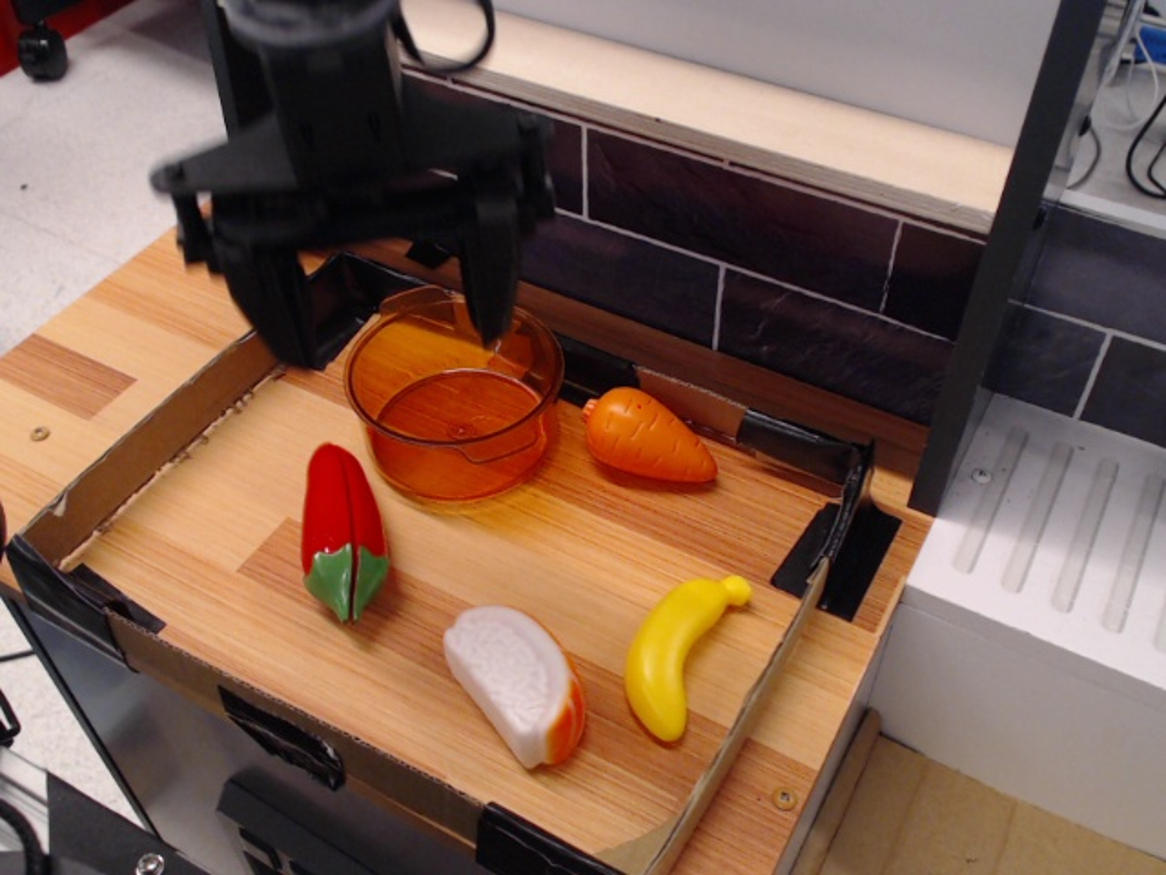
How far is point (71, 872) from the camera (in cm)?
25.7
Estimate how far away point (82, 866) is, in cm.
25.7
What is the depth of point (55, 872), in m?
0.257
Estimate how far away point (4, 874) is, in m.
0.257
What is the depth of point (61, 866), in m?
0.258
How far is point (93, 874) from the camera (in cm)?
25.6
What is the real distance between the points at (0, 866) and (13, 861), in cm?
0.3
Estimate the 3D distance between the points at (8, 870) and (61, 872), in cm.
1.3
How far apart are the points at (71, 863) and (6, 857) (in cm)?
1.6
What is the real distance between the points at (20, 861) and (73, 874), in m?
0.014
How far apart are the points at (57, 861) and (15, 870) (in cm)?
0.9
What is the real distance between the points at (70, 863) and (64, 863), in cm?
0.1
